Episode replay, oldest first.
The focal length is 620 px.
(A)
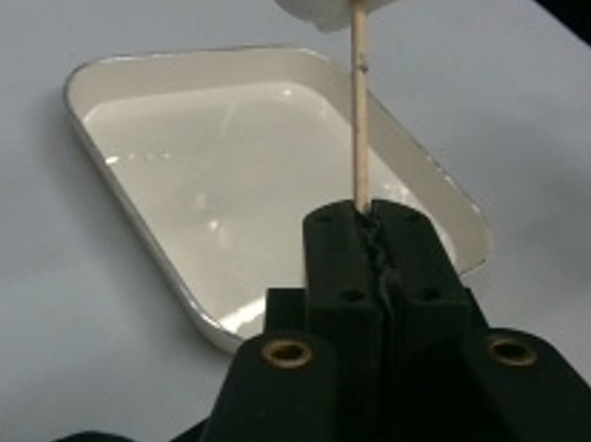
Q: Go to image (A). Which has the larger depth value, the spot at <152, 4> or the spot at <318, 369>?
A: The spot at <152, 4>.
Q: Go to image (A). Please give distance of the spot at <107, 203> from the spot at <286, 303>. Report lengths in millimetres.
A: 158 mm.
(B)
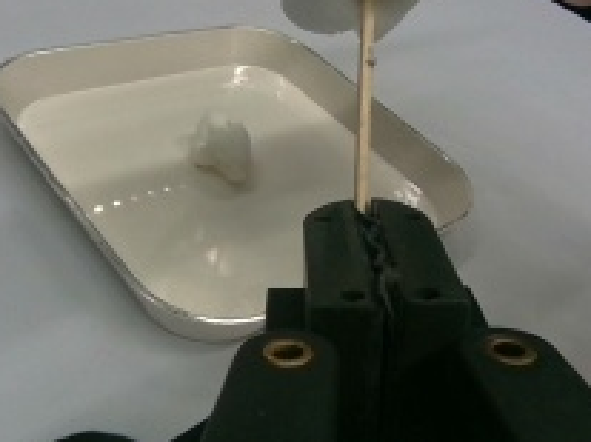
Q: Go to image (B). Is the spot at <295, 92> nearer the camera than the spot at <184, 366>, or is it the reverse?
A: The spot at <184, 366>.
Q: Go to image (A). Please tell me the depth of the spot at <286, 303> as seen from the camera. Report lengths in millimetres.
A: 92 mm.
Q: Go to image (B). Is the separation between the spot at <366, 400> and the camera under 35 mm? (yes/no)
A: No.
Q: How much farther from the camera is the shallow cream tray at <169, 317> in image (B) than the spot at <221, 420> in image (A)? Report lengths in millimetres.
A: 114 mm.
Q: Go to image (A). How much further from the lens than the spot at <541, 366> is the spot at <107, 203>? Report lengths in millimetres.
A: 162 mm.
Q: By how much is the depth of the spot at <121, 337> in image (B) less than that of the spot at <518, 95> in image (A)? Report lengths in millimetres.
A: 246 mm.
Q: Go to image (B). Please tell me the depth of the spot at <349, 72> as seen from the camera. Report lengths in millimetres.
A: 340 mm.
